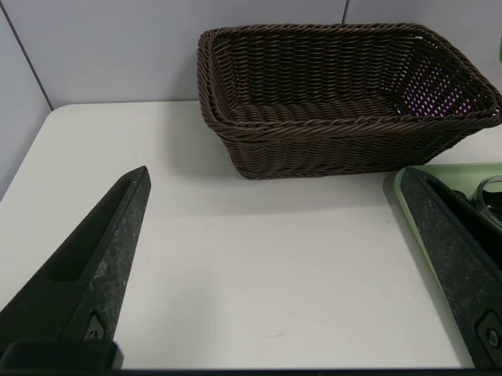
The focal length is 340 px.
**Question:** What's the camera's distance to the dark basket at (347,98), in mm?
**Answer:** 477 mm

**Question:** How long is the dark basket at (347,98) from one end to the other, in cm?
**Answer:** 29.9 cm

